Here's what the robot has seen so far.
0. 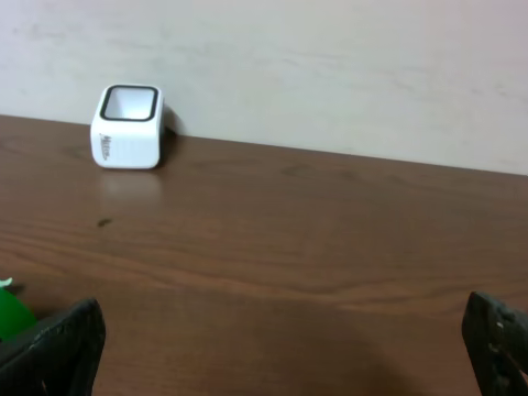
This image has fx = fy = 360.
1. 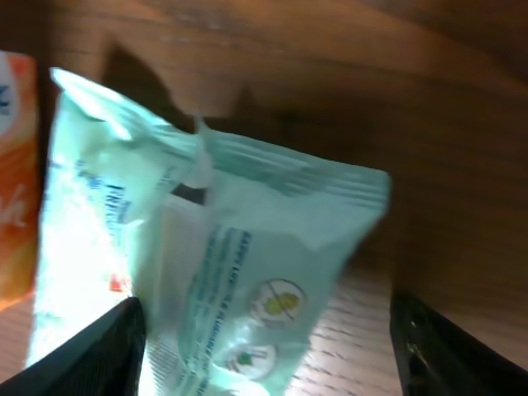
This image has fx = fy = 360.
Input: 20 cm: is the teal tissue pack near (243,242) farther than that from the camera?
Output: no
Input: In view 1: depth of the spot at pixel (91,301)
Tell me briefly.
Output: The spot at pixel (91,301) sits about 9 cm away.
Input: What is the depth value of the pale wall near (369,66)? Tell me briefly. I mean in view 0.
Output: Roughly 51 cm from the viewpoint.
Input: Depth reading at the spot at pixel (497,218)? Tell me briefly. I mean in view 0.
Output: I'd estimate 46 cm.
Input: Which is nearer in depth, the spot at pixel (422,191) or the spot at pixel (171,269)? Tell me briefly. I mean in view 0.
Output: The spot at pixel (171,269), I think.
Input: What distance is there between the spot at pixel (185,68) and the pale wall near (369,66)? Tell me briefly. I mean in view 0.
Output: I get 27 cm.
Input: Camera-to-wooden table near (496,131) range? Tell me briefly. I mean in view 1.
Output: About 9 cm from the camera.
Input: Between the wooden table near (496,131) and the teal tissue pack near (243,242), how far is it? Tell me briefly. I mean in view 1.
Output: Straight line: 7 cm.
